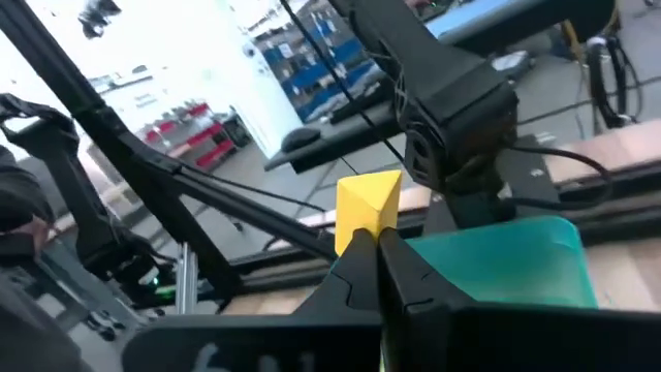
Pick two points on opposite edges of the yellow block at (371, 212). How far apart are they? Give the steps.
Real size ≈ 2.1 cm
Edge pixels: (336, 212), (397, 213)
Apparent size = √((397 - 336)² + (213 - 212)²) = 61 px
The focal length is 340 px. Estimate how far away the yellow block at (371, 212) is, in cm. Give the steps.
Depth = focal length · real size / apparent size = 340 · 2.1 / 61 = 11.7 cm
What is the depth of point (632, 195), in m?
0.257
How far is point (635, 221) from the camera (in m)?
0.235
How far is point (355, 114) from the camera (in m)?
0.794
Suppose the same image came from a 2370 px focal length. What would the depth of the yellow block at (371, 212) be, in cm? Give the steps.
Depth = focal length · real size / apparent size = 2370 · 2.1 / 61 = 81.6 cm
